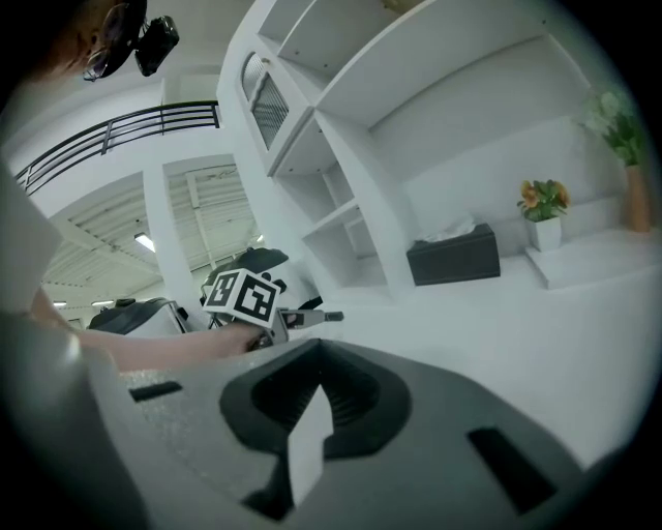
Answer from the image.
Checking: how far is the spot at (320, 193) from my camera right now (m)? 0.593 meters
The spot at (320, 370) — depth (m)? 0.099 meters
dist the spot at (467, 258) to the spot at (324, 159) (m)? 0.534 meters
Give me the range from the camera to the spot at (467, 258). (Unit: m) 0.265 meters
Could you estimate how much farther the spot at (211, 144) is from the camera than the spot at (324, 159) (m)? 0.706 meters
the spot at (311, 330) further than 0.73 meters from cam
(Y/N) N
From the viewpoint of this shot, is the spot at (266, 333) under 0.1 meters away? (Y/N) N
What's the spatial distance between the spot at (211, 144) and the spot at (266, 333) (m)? 2.058 meters
